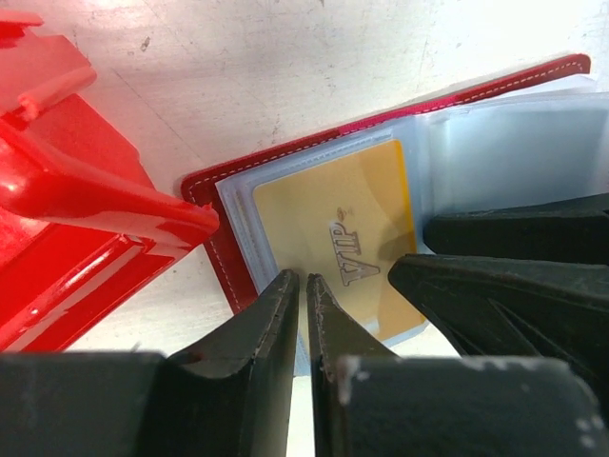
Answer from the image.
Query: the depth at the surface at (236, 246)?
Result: 154 mm
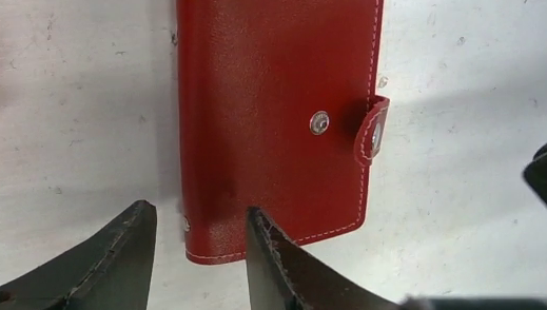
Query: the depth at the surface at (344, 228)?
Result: 204 mm
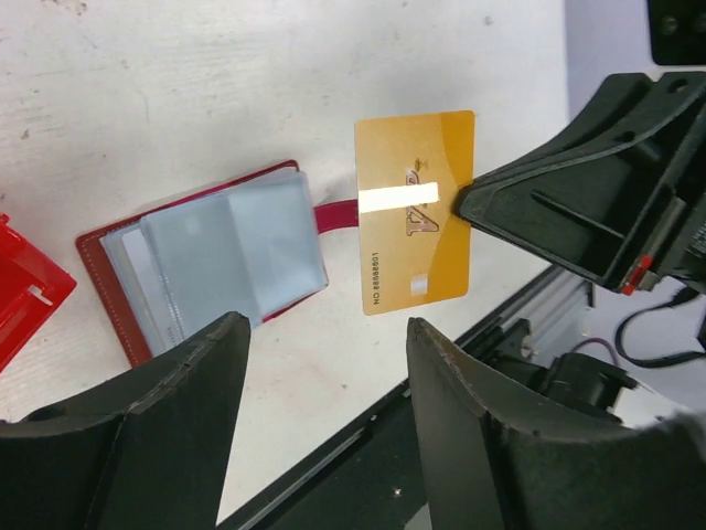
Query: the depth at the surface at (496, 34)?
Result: 515 mm
